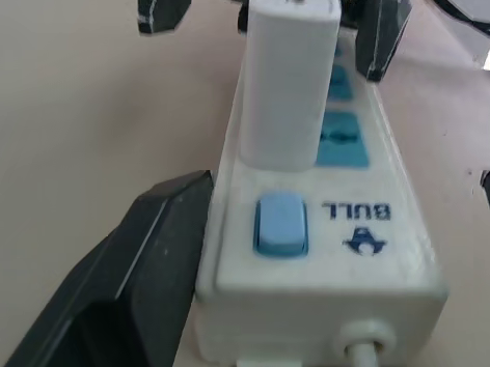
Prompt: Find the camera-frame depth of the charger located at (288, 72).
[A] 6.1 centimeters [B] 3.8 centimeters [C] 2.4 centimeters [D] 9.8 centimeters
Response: [D]

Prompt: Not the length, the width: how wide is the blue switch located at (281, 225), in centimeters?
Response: 1.2 centimeters

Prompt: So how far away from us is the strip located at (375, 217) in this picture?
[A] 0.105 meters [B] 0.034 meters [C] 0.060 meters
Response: [A]

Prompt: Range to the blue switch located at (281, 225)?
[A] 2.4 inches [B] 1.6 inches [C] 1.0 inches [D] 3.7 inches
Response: [D]

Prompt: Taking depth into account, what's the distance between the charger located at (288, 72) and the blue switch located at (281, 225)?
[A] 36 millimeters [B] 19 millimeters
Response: [A]

